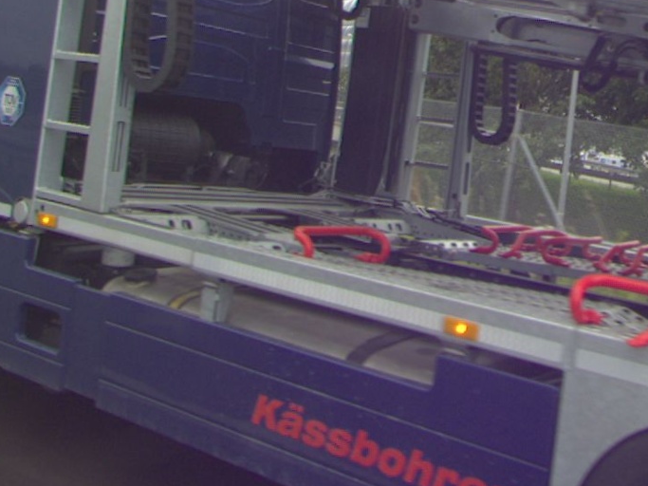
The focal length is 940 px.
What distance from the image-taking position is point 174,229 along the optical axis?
11.9 ft

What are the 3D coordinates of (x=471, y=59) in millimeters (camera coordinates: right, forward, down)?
(874, 5539, -1062)

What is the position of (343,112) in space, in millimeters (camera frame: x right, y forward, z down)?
(120, 5415, -719)

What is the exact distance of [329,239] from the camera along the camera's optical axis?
4.38m

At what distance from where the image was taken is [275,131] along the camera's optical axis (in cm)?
563

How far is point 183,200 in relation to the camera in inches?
176

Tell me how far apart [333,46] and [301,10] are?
12.3 inches

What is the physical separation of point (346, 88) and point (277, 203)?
0.83 m

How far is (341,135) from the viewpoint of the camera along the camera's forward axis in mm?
5425

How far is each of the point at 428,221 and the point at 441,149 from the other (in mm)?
442

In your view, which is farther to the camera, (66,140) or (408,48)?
(408,48)

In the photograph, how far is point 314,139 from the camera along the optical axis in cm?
547

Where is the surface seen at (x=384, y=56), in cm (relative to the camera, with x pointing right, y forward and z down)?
(36, 565, -108)

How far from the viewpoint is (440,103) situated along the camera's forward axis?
18.5 feet

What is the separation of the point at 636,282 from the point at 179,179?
218cm

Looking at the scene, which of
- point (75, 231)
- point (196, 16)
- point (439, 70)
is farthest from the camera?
point (439, 70)

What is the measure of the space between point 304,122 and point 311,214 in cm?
70

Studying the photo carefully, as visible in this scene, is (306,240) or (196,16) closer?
(306,240)

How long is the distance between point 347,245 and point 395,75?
1.63 meters

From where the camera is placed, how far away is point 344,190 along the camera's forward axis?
5.66 m

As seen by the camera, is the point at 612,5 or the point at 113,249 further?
the point at 113,249

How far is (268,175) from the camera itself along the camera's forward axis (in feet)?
16.7

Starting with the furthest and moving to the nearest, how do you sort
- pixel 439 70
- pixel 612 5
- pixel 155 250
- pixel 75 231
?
pixel 439 70 → pixel 75 231 → pixel 155 250 → pixel 612 5
